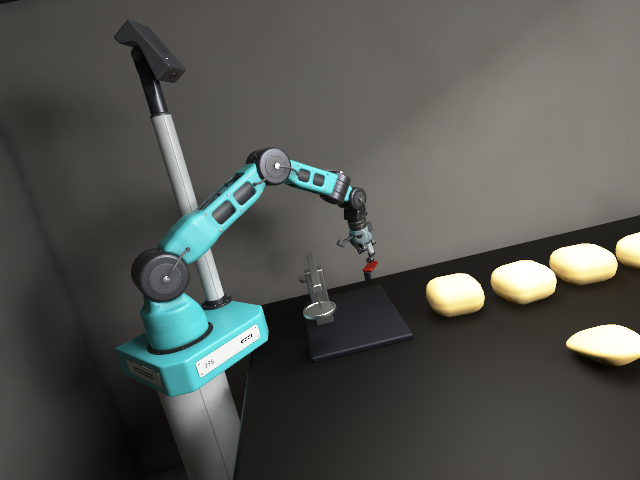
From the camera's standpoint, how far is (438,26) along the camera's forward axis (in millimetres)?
1543

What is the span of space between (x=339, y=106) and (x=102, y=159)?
0.91m

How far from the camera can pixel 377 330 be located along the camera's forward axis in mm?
1074

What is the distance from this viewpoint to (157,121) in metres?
1.05

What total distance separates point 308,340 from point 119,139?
104.2 cm

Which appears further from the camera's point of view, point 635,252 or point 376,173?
point 376,173

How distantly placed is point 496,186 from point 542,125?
296mm

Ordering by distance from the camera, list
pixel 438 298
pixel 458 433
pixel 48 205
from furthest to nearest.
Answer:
pixel 48 205, pixel 438 298, pixel 458 433

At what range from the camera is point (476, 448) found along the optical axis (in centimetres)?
67.1

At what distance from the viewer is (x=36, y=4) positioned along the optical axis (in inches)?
55.47

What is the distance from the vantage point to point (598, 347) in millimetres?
764

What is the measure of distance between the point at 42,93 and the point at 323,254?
3.887 ft

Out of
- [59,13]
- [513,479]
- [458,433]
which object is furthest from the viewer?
[59,13]

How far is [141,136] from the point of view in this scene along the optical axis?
5.051ft

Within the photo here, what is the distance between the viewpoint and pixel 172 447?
186.4 cm

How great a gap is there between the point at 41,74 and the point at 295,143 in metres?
0.92

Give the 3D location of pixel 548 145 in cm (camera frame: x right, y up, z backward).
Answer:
(93.4, 38.6, -169.0)

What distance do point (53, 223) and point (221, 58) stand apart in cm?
89.5

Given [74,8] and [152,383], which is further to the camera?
[74,8]

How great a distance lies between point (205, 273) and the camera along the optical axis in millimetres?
1161

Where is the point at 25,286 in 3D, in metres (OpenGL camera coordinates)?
(-1.013, -0.160, -1.423)

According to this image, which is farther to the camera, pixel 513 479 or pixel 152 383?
pixel 152 383

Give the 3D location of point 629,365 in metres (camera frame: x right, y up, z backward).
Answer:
(0.582, -0.236, -0.778)
